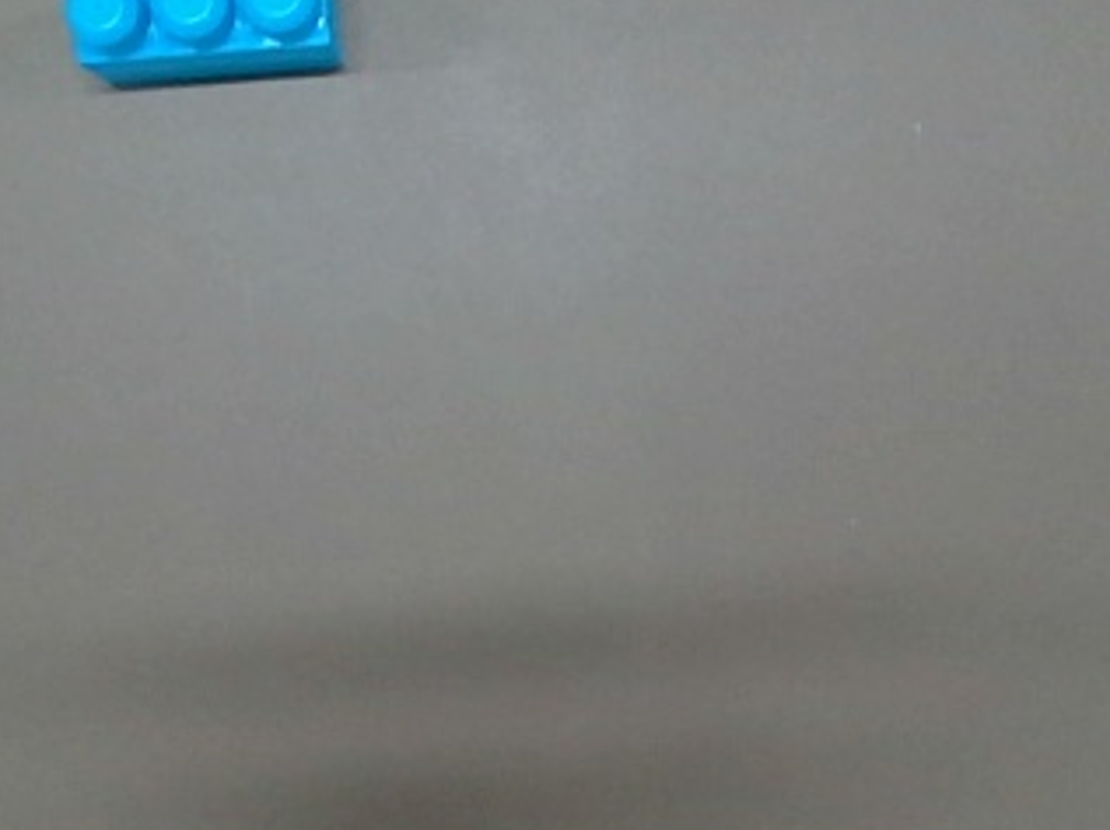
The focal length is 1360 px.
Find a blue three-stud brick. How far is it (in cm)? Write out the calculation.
Location: (194, 22)
Edges: (73, 31), (334, 11)
Size in the image = √((334 - 73)² + (31 - 11)²) = 262 px
Actual size ≈ 9.3 cm
Depth = focal length × actual size / size in the image = 1360 × 9.3 / 262 = 48.3 cm
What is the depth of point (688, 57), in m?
0.53
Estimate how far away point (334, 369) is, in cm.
54.0
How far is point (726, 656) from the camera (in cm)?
55.1
